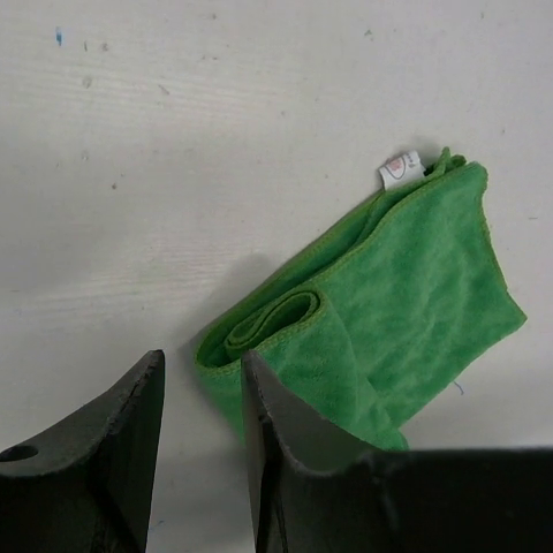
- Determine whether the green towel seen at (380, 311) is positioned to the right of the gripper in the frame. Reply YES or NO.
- YES
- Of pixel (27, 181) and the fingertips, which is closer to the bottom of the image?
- The fingertips
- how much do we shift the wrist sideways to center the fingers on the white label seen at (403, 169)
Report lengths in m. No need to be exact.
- Right by 0.11 m
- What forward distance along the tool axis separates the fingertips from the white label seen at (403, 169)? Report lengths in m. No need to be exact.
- 0.14 m
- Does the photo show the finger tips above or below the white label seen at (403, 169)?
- Below
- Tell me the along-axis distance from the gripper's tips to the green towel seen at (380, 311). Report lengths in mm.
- 91 mm
